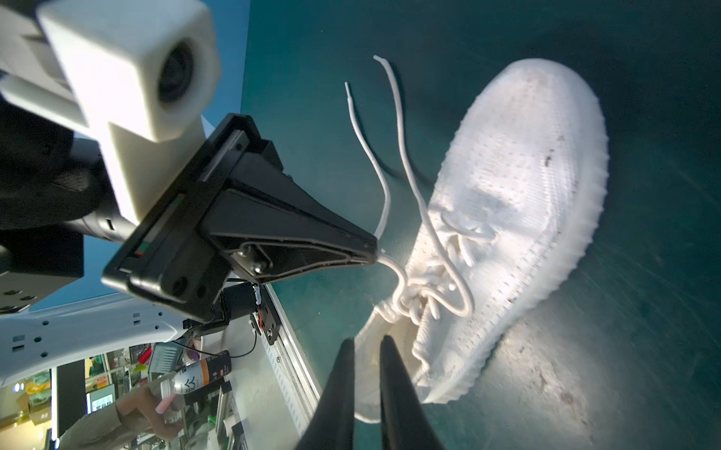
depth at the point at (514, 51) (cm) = 16.6
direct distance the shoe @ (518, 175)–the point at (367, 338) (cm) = 13.8
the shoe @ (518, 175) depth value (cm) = 14.1
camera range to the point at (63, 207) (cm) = 12.3
